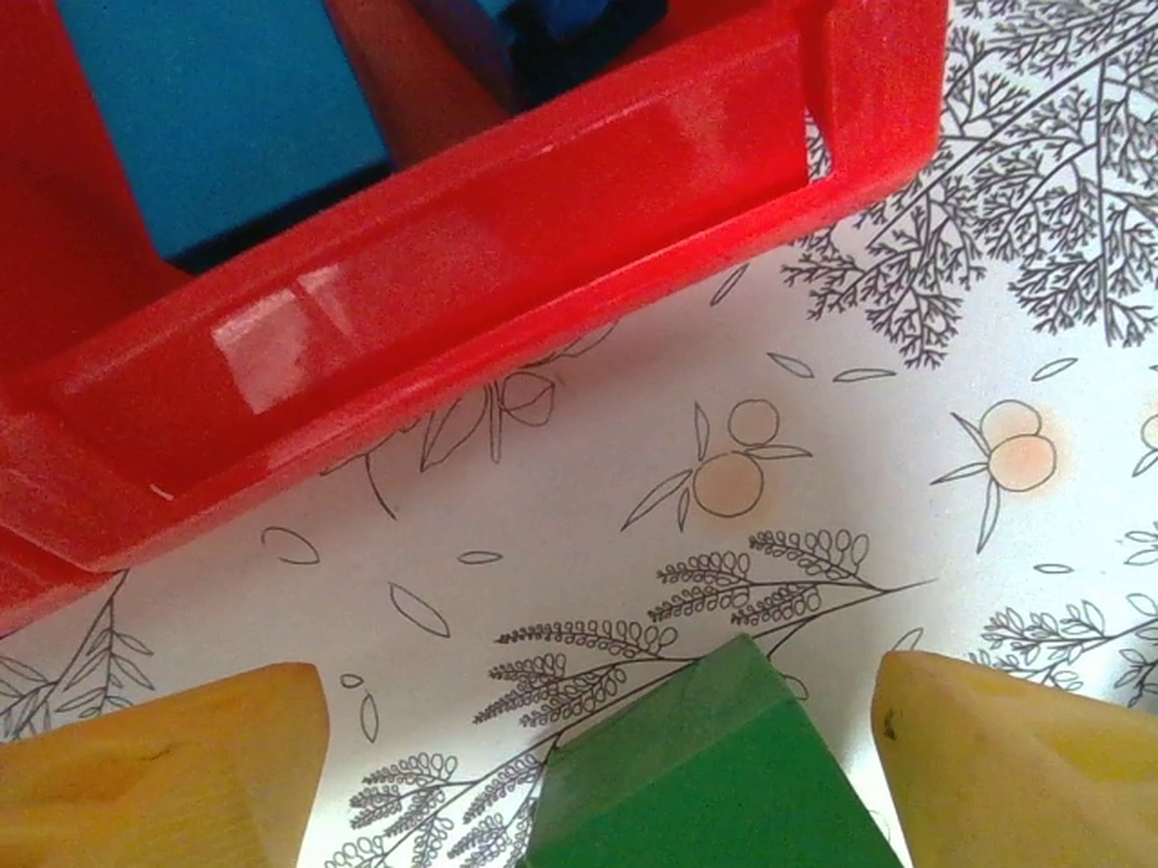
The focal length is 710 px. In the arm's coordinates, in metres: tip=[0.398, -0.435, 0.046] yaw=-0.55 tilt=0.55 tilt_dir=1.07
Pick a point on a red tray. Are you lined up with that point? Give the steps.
Red tray: pixel (453, 272)
Spot straight below the gripper: (601, 656)
Offset right in the picture ~ -0.015 m
Offset up in the picture ~ 0.052 m
Picture right, in the arm's axes = (cos(yaw), sin(yaw)) = (cos(-0.55), sin(-0.55)) = (0.853, -0.523)
Picture up, in the arm's axes = (-sin(yaw), cos(yaw)) = (0.523, 0.853)
Move = offset right * picture right + offset up * picture up = -0.015 * (0.853, -0.523) + 0.052 * (0.523, 0.853) = (0.014, 0.052) m
Goal = tip + move = (0.398, -0.435) + (0.014, 0.052) = (0.412, -0.383) m
Distance to move = sqrt(0.014**2 + 0.052**2) = 0.054 m
Lined up (within 0.02 m)? 0.054 >= 0.02, so no
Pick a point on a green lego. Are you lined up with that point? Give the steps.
Green lego: pixel (724, 782)
Spot straight below the gripper: (601, 656)
Offset right in the picture ~ 0.015 m
Offset up in the picture ~ -0.007 m
Picture right, in the arm's axes = (cos(yaw), sin(yaw)) = (cos(-0.55), sin(-0.55)) = (0.853, -0.523)
Picture up, in the arm's axes = (-sin(yaw), cos(yaw)) = (0.523, 0.853)
Move = offset right * picture right + offset up * picture up = 0.015 * (0.853, -0.523) + (-0.007) * (0.523, 0.853) = (0.009, -0.014) m
Goal = tip + move = (0.398, -0.435) + (0.009, -0.014) = (0.407, -0.449) m
Distance to move = sqrt(0.009**2 + (-0.014)**2) = 0.017 m
Lined up (within 0.02 m)? 0.017 < 0.02, so yes
